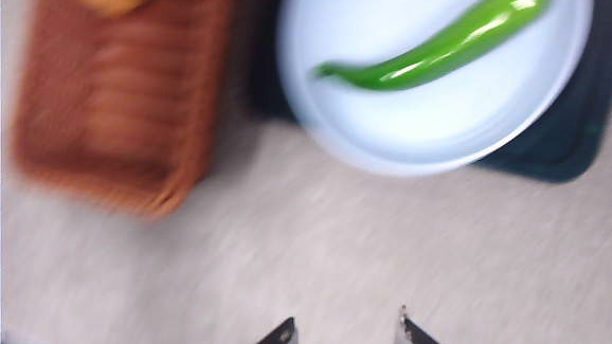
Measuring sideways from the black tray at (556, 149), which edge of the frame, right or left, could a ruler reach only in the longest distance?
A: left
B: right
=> A
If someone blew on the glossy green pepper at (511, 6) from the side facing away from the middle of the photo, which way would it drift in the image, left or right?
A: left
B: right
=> A
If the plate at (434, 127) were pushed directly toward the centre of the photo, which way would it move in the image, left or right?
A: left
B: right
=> A
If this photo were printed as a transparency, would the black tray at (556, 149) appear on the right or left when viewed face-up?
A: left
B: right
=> B
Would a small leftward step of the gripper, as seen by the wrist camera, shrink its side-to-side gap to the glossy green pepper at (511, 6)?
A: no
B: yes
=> A
